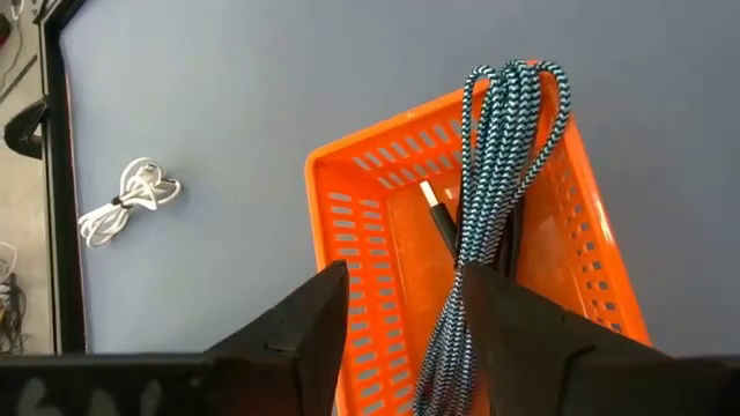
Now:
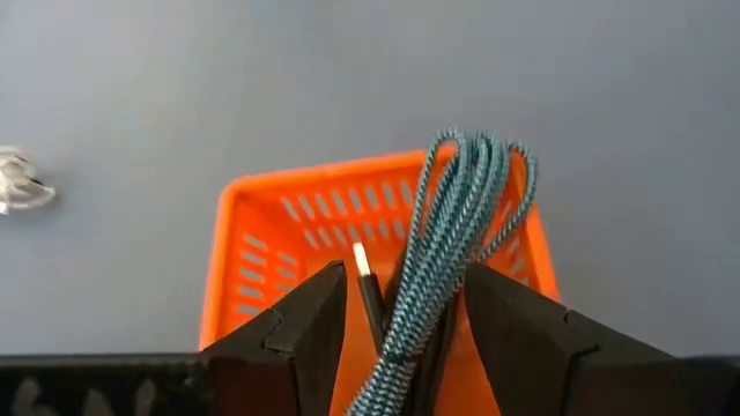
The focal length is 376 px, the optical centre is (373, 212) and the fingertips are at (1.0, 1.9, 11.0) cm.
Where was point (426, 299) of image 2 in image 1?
[485, 219]
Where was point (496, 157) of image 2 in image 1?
[525, 84]
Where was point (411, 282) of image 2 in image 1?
[470, 207]
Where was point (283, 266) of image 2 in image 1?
[367, 210]
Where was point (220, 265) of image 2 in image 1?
[317, 222]
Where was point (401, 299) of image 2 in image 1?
[465, 222]
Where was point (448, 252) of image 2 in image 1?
[496, 177]
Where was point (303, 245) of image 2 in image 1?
[380, 188]
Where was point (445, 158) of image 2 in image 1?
[480, 94]
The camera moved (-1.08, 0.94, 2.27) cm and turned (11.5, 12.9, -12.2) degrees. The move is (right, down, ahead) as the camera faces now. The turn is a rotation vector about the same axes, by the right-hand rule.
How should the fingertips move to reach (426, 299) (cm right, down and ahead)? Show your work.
In image 1: (485, 219)
Lens distortion: small
Without the rotation = (485, 219) rotated by (-11.5, -12.9, 12.2) degrees = (388, 308)
Disparity in x = 388 - 426 = -38 px
Pixels from centre = 388 - 373 = 15 px
Depth = (focal length * move right - pixels from centre * move ahead) / disparity = (376 * (-1.08) - 15 * 2.27) / (-38) = (-406.08 - 34.05) / (-38) = -440.13 / (-38) = 11.6 cm
Right of the camera = (x - centre x) * depth / focal length = (426 - 373) * 11.6 / 376 = 1.6 cm
Down from the camera = (y - centre y) * depth / focal length = (299 - 212) * 11.6 / 376 = 2.7 cm
From the fingertips = (right, down, depth) - fingertips = (1.6, 2.7, 11.6) - (1.0, 1.9, 11.0) = (0.6, 0.8, 0.6) cm
If I closed now, would that point be between the fingertips? yes
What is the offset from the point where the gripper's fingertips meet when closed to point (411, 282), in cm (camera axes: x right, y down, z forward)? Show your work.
In image 1: (470, 207)
Lens distortion: small
Without the rotation = (470, 207) rotated by (-11.5, -12.9, 12.2) degrees = (376, 294)
Disparity in x = 376 - 411 = -35 px
Pixels from centre = 376 - 373 = 3 px
Depth = (focal length * move right - pixels from centre * move ahead) / disparity = (376 * (-1.08) - 3 * 2.27) / (-35) = (-406.08 - 6.81) / (-35) = -412.89 / (-35) = 11.8 cm
Right of the camera = (x - centre x) * depth / focal length = (411 - 373) * 11.8 / 376 = 1.2 cm
Down from the camera = (y - centre y) * depth / focal length = (282 - 212) * 11.8 / 376 = 2.2 cm
From the fingertips = (right, down, depth) - fingertips = (1.2, 2.2, 11.8) - (1.0, 1.9, 11.0) = (0.2, 0.3, 0.8) cm
If I closed now, would that point be between the fingertips? maybe
